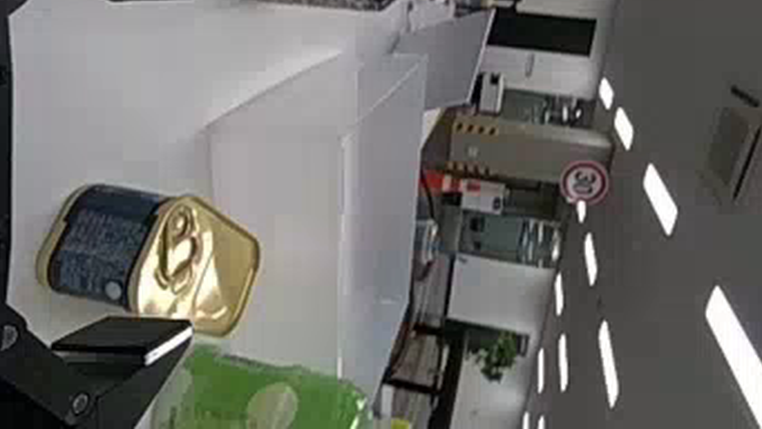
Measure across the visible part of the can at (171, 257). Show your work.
Real span ≈ 10.4 cm
Opposite edges: (54, 224), (252, 280)
Span in the image = √((252 − 54)² + (280 − 224)²) = 206 px
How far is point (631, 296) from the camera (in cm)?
557.5
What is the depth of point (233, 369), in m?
0.302
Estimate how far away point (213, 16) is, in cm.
29.0
